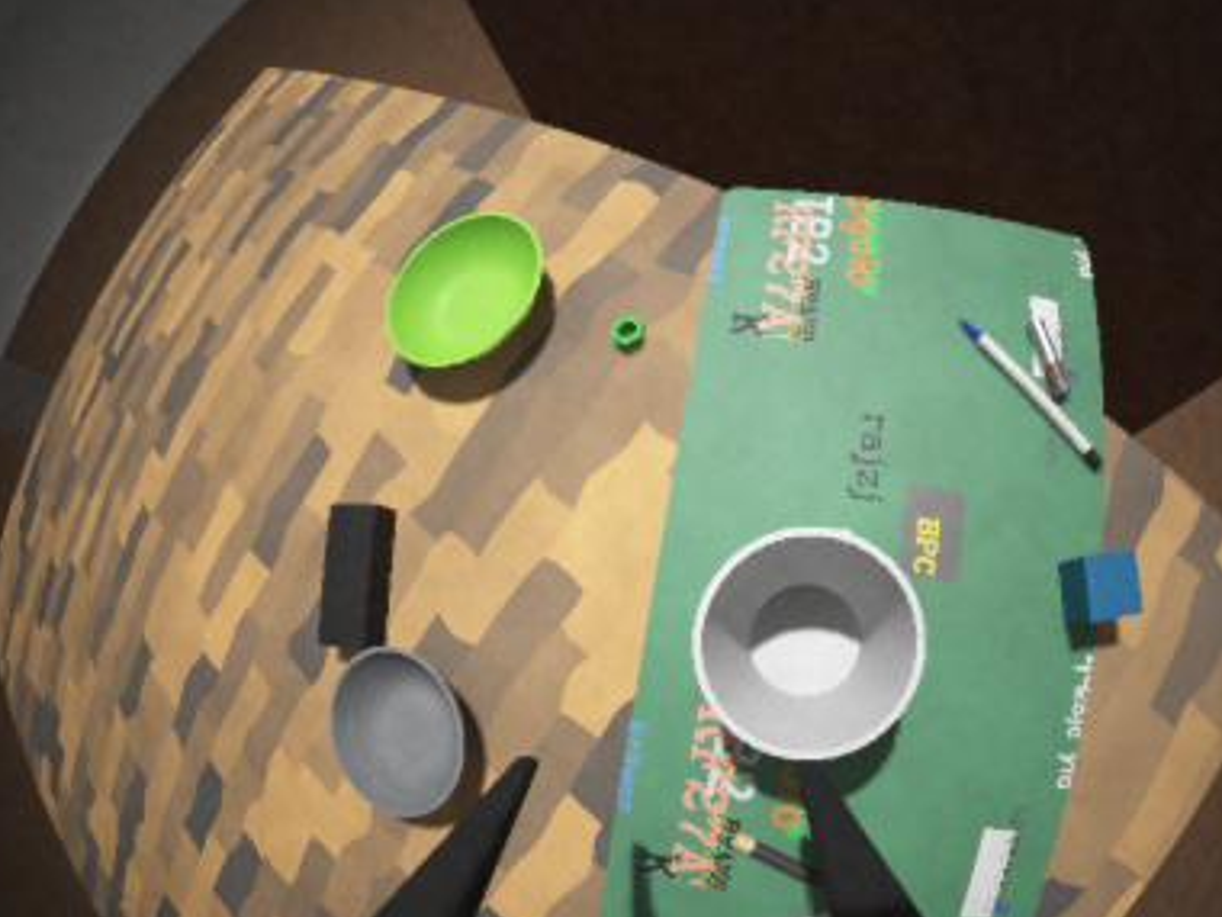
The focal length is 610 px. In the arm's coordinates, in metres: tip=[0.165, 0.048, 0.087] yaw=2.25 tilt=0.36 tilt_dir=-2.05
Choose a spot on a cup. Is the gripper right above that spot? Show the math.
Cup: at (808, 641)
Spot straight below the gripper: (719, 708)
Gap right in the image: about 0.043 m
Gap up in the image: about 0.032 m
Image right, in the arm's axes = (cos(yaw), sin(yaw)) = (cos(2.25), sin(2.25)) = (-0.628, 0.778)
Image up, in the arm's axes = (-sin(yaw), cos(yaw)) = (-0.778, -0.628)
Move = gap right * image right + gap up * image up = 0.043 * (-0.628, 0.778) + 0.032 * (-0.778, -0.628) = (-0.052, 0.013) m
Goal = tip + move = (0.165, 0.048) + (-0.052, 0.013) = (0.113, 0.061) m
Distance to move = sqrt((-0.052)^2 + 0.013^2) = 0.054 m
Lined up (within 0.02 m)? 0.054 >= 0.02, so no
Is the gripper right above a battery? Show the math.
Battery: at (1049, 358)
Spot straight below the gripper: (719, 708)
Gap right in the image: about 0.182 m
Gap up in the image: about 0.173 m
Image right, in the arm's axes = (cos(yaw), sin(yaw)) = (cos(2.25), sin(2.25)) = (-0.628, 0.778)
Image up, in the arm's axes = (-sin(yaw), cos(yaw)) = (-0.778, -0.628)
Move = gap right * image right + gap up * image up = 0.182 * (-0.628, 0.778) + 0.173 * (-0.778, -0.628) = (-0.249, 0.033) m
Goal = tip + move = (0.165, 0.048) + (-0.249, 0.033) = (-0.084, 0.081) m
Distance to move = sqrt((-0.249)^2 + 0.033^2) = 0.251 m
Lined up (within 0.02 m)? 0.251 >= 0.02, so no
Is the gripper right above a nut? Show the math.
Nut: at (628, 342)
Spot straight below the gripper: (719, 708)
Gap right in the image: about -0.046 m
Gap up in the image: about 0.191 m
Image right, in the arm's axes = (cos(yaw), sin(yaw)) = (cos(2.25), sin(2.25)) = (-0.628, 0.778)
Image up, in the arm's axes = (-sin(yaw), cos(yaw)) = (-0.778, -0.628)
Move = gap right * image right + gap up * image up = -0.046 * (-0.628, 0.778) + 0.191 * (-0.778, -0.628) = (-0.120, -0.156) m
Goal = tip + move = (0.165, 0.048) + (-0.120, -0.156) = (0.045, -0.108) m
Distance to move = sqrt((-0.120)^2 + (-0.156)^2) = 0.197 m
Lined up (within 0.02 m)? 0.197 >= 0.02, so no
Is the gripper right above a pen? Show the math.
Pen: at (776, 860)
Spot straight below the gripper: (719, 708)
Gap right in the image: about 0.029 m
Gap up in the image: about -0.076 m
Image right, in the arm's axes = (cos(yaw), sin(yaw)) = (cos(2.25), sin(2.25)) = (-0.628, 0.778)
Image up, in the arm's axes = (-sin(yaw), cos(yaw)) = (-0.778, -0.628)
Move = gap right * image right + gap up * image up = 0.029 * (-0.628, 0.778) + (-0.076) * (-0.778, -0.628) = (0.041, 0.070) m
Goal = tip + move = (0.165, 0.048) + (0.041, 0.070) = (0.206, 0.118) m
Distance to move = sqrt(0.041^2 + 0.070^2) = 0.081 m
Lined up (within 0.02 m)? 0.081 >= 0.02, so no
